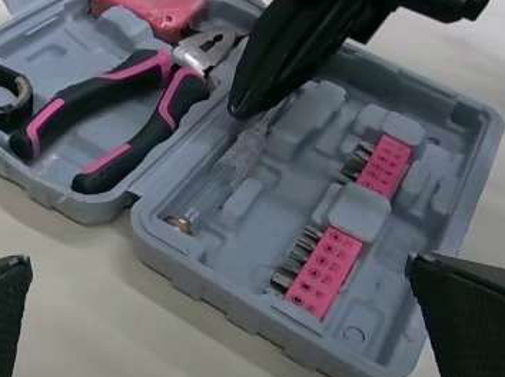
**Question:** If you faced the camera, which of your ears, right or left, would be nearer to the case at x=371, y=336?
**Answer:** Left.

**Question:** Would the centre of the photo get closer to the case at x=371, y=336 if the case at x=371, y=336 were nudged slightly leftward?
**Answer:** Yes.

